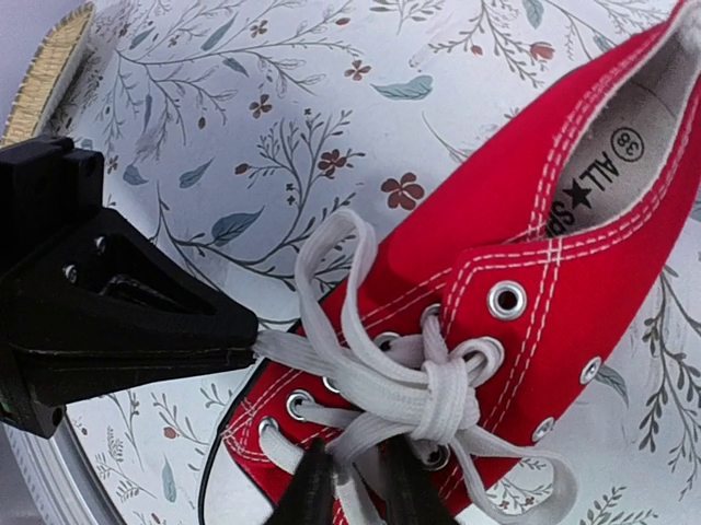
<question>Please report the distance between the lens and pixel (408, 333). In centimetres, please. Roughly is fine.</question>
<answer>~10 centimetres</answer>
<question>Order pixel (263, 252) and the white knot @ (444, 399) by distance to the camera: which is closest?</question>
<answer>the white knot @ (444, 399)</answer>
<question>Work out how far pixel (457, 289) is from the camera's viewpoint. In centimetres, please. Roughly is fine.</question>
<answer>~9 centimetres</answer>
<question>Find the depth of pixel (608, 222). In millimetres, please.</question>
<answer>~76 millimetres</answer>
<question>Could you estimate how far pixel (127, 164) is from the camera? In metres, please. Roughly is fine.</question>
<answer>~0.22 metres</answer>
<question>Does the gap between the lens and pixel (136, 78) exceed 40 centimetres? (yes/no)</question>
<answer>no</answer>
